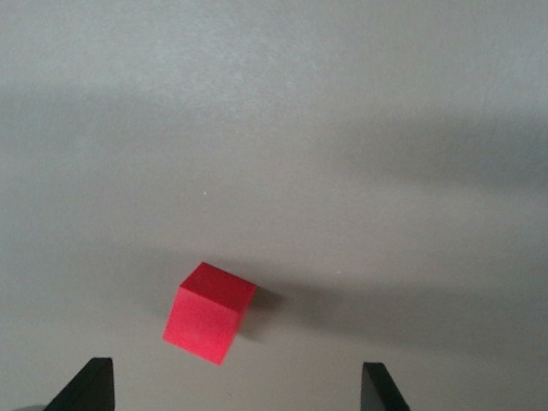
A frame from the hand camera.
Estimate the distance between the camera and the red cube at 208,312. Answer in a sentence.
The picture puts the red cube at 208,312 at a depth of 0.22m.
